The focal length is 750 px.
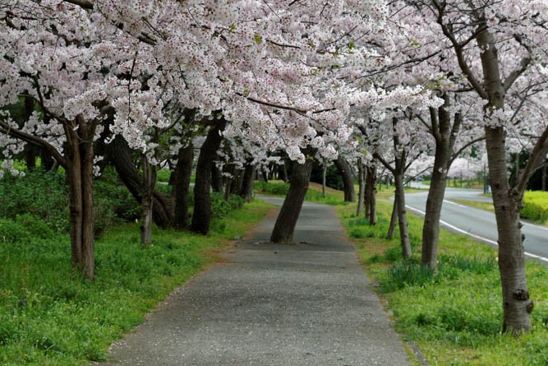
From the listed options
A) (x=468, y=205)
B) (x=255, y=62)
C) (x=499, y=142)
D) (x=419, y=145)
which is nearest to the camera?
(x=255, y=62)

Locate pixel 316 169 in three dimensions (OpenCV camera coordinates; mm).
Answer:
(3844, -1284, 68298)

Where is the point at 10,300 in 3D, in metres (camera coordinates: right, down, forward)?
(-3.10, 1.38, 8.66)

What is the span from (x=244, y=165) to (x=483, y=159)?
3388 centimetres

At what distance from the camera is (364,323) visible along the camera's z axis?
32.5ft

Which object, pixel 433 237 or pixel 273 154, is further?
pixel 273 154

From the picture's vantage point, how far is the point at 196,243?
19292 mm

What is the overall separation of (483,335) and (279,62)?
14.6 ft

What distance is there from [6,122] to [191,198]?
61.9 ft

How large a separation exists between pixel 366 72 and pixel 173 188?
1426 cm

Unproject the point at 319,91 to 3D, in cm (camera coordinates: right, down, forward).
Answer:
(66, -133, 1095)

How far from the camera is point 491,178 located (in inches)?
361

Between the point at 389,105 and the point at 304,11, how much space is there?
1506 mm

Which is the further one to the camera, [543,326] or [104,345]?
[543,326]

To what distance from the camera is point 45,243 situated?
14.8 m

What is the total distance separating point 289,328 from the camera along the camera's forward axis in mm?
9317

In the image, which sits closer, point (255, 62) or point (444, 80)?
point (255, 62)

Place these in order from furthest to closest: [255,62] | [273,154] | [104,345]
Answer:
[273,154] → [104,345] → [255,62]

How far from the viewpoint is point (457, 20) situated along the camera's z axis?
955 cm

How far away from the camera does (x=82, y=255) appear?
446 inches

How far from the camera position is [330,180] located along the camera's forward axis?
7683cm

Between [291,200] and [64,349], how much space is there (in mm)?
14318

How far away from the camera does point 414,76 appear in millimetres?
11140
